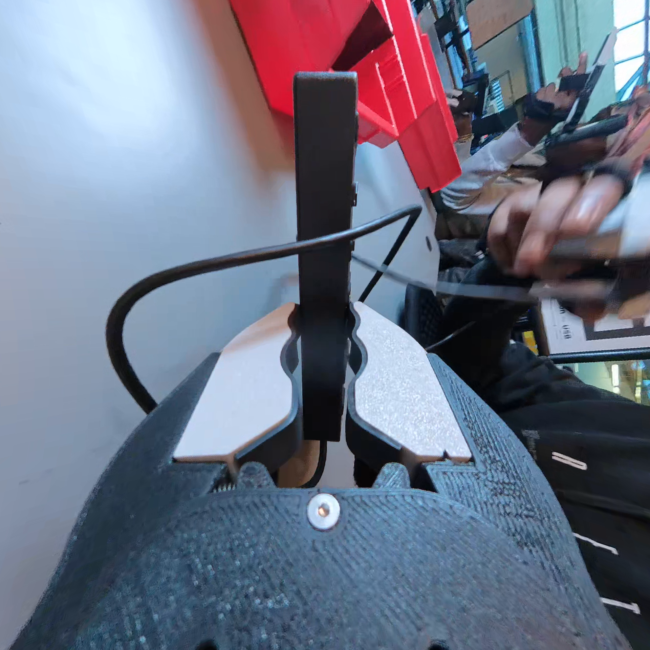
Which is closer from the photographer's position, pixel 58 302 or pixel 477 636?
pixel 477 636

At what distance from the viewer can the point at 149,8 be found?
16.5cm

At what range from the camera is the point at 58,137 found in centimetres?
11.7

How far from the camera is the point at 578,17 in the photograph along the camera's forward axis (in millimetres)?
3765

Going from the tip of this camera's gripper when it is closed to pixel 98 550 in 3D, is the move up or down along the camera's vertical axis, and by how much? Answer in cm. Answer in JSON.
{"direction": "down", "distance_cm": 4.9}

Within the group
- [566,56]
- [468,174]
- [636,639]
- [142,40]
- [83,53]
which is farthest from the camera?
[566,56]

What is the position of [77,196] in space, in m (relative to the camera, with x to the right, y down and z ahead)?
(-0.108, -0.056, 0.119)

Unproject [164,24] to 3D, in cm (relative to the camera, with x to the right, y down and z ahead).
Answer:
(-10.0, -18.8, 17.0)

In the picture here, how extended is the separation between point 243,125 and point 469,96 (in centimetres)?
157.8

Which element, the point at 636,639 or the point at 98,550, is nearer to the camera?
the point at 98,550

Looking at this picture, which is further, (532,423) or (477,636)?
(532,423)

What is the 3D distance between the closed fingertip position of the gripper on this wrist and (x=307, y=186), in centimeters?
6.0

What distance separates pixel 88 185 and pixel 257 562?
0.525ft

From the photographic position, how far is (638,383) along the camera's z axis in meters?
4.146

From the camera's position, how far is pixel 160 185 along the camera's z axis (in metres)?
0.149

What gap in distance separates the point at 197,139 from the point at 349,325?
0.519ft

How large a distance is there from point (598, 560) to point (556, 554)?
0.334 metres

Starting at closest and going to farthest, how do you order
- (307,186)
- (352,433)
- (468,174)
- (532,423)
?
(352,433), (307,186), (532,423), (468,174)

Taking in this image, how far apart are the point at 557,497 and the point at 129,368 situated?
0.406 meters

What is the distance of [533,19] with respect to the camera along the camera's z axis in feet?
12.177

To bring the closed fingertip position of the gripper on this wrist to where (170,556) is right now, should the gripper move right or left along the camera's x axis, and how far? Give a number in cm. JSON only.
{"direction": "left", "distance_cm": 2.5}

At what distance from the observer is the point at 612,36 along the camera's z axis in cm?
99.6

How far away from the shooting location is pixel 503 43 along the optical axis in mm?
3711

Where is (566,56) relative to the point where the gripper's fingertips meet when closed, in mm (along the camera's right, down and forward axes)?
(3445, -3821, 3739)

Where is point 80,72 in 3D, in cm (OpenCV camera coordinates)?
(-11.5, -11.9, 12.8)

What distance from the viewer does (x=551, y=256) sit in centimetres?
16.6

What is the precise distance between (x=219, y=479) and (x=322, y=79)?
120mm
